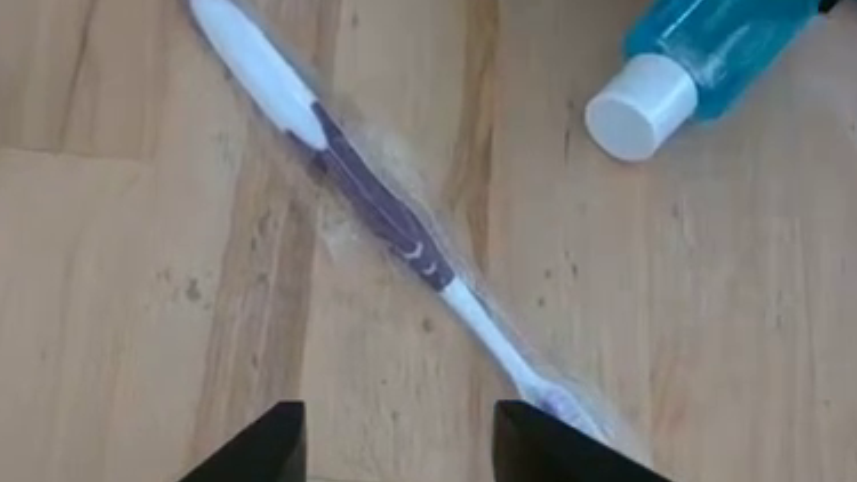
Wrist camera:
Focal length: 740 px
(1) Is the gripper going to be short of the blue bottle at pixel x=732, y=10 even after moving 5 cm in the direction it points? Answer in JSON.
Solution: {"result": true}
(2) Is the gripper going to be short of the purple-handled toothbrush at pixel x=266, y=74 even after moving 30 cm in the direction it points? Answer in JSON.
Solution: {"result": false}
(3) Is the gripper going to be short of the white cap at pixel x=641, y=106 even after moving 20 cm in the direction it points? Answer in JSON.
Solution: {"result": false}
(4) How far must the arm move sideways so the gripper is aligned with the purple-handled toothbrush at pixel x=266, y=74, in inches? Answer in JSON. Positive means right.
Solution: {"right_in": -1.1}
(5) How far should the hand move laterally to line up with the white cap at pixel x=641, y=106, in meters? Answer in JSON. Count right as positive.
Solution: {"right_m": 0.073}
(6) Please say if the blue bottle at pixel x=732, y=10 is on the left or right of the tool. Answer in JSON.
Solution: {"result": "right"}
